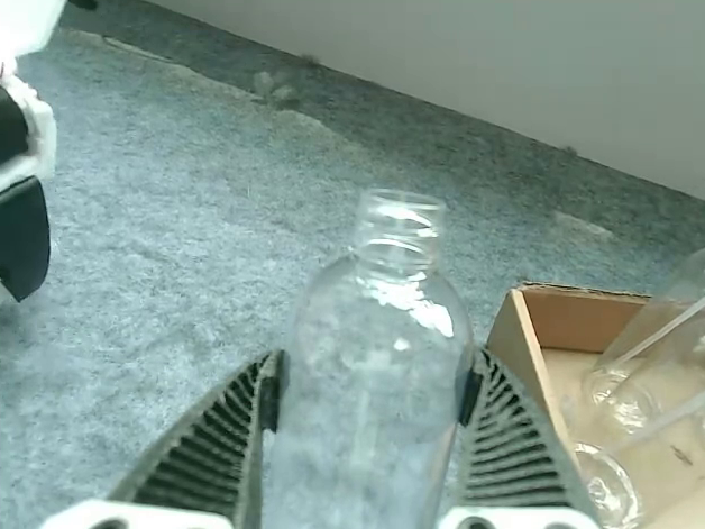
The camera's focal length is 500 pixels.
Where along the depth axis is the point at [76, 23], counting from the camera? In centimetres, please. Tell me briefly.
Its depth is about 46 centimeters.
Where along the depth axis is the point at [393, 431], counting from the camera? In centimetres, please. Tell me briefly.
Its depth is about 12 centimeters.
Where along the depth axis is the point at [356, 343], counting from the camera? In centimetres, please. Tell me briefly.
Its depth is about 12 centimeters.
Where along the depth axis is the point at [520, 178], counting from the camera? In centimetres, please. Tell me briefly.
Its depth is about 38 centimeters.
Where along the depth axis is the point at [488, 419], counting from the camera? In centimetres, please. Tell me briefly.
Its depth is about 11 centimeters.
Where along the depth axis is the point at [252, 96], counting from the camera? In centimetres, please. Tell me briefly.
Its depth is about 41 centimeters.
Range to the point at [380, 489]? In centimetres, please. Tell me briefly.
It's about 12 centimeters away.
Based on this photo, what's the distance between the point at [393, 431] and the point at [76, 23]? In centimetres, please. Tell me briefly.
I'd say 50 centimeters.
